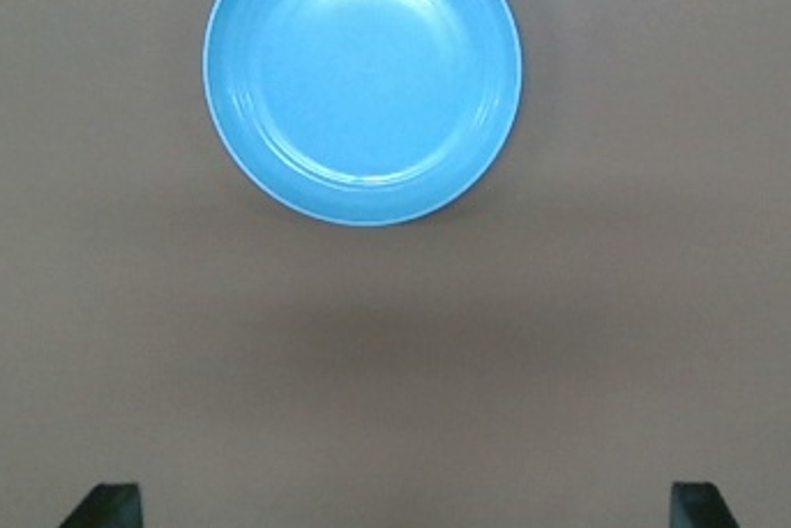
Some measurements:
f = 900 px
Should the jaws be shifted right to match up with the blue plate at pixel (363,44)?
no

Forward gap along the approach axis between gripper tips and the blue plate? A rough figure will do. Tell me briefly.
Approx. 42 cm.

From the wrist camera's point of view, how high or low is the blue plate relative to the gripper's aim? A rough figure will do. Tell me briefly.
Just 10 cm up.

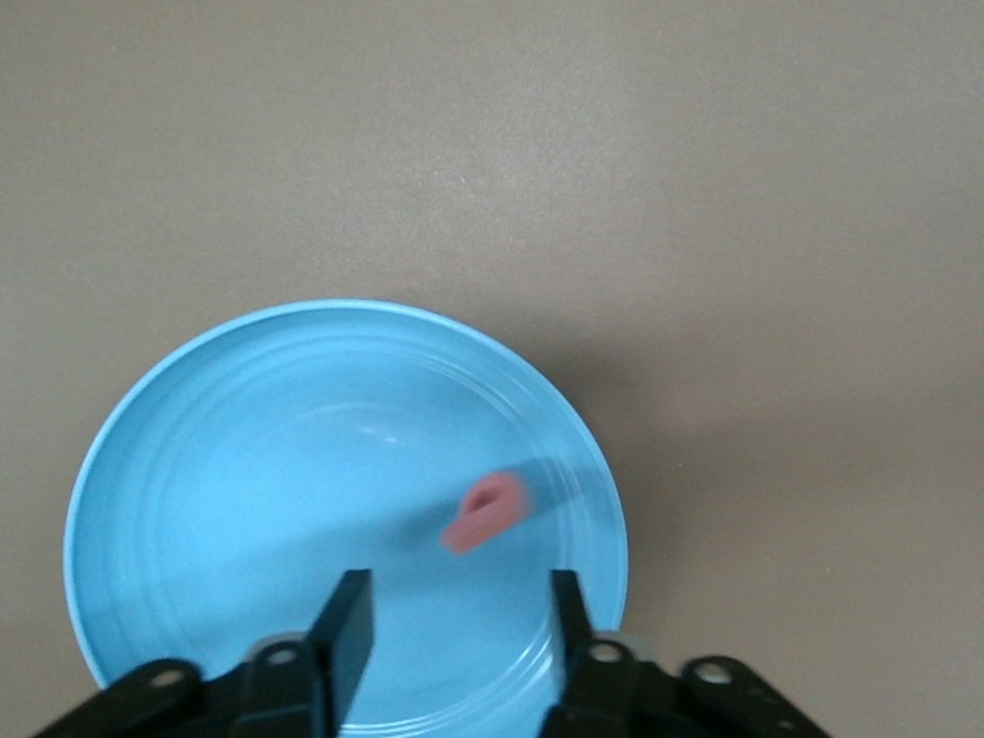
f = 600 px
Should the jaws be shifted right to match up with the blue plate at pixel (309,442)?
no

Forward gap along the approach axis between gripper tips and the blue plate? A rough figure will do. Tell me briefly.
Approx. 6 cm.

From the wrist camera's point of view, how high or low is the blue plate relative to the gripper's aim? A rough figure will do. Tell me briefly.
Just 3 cm up.

